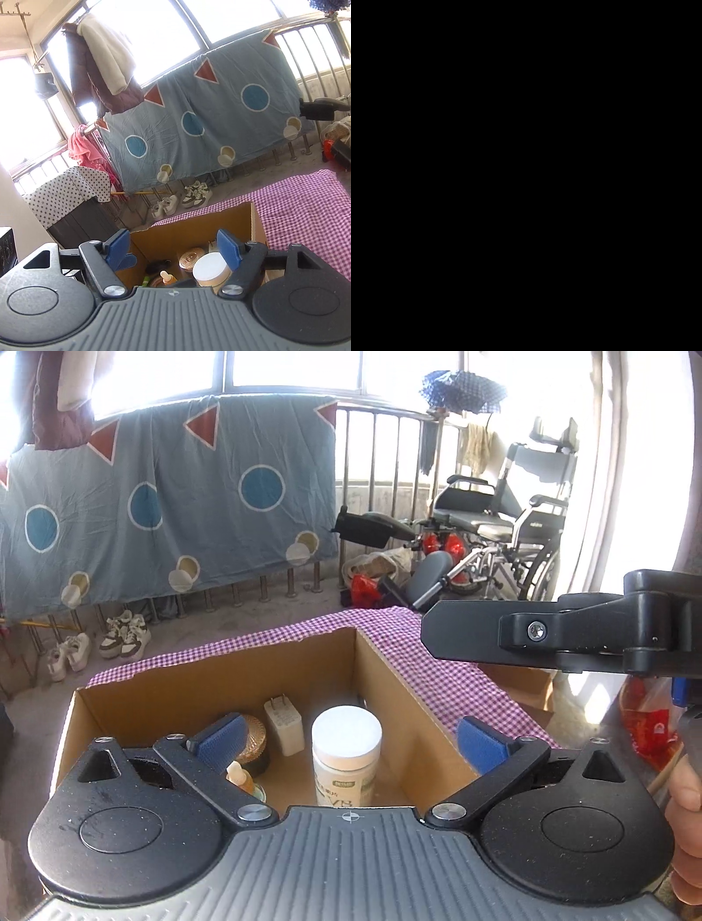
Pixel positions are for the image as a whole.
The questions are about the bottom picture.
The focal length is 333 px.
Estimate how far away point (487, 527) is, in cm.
106.0
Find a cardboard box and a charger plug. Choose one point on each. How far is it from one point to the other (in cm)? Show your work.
Cardboard box: pixel (395, 674), depth ≈ 26.7 cm
Charger plug: pixel (285, 723), depth ≈ 29.2 cm
Gap in the image plane ≈ 10.7 cm
Depth gap = 29.2 − 26.7 = 2.5 cm
Straight-line distance = √(gap in the image plane² + depth gap²) = √(10.7² + 2.5²) = 11.0 cm
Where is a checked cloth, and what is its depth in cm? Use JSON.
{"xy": [444, 674], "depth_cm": 42.7}
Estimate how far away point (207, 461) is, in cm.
107.9
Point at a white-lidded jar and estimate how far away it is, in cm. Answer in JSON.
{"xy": [346, 756], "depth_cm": 20.0}
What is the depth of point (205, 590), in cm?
138.9
